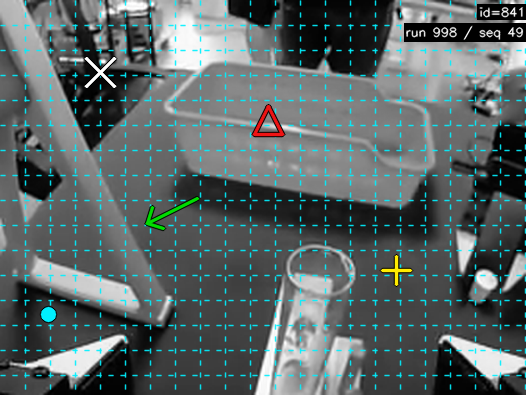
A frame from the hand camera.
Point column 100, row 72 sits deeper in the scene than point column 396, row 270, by 35.8 inches.
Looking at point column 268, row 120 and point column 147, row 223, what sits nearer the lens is point column 147, row 223.
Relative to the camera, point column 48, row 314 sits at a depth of 13.2 inches.
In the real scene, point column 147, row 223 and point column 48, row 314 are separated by 5.7 inches, point to point.
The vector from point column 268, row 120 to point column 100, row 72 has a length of 38.2 inches.
